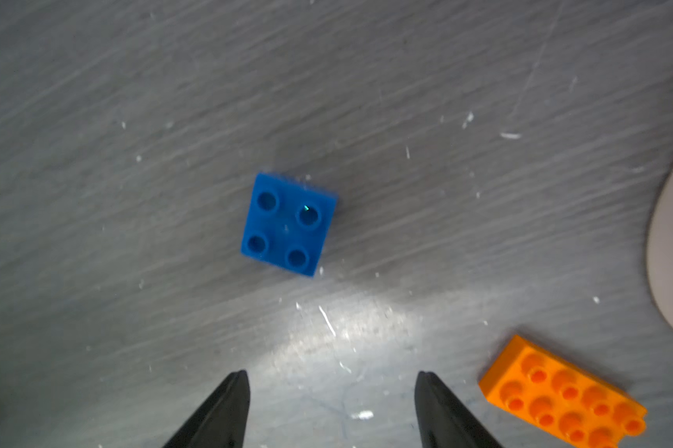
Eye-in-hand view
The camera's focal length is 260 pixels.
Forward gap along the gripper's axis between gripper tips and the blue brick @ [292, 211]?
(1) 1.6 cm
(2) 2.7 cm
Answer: (2) 2.7 cm
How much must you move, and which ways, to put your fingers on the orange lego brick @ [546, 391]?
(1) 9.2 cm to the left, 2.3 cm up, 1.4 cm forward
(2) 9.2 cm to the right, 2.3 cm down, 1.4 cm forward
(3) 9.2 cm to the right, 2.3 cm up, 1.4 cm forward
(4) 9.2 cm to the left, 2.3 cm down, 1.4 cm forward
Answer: (2) 9.2 cm to the right, 2.3 cm down, 1.4 cm forward
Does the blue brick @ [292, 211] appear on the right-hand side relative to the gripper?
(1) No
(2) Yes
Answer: (1) No
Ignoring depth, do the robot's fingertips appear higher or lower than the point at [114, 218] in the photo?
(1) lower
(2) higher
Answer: (1) lower
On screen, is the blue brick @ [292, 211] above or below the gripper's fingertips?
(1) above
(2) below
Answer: (1) above
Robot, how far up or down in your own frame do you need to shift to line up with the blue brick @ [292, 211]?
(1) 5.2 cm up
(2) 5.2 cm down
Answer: (1) 5.2 cm up
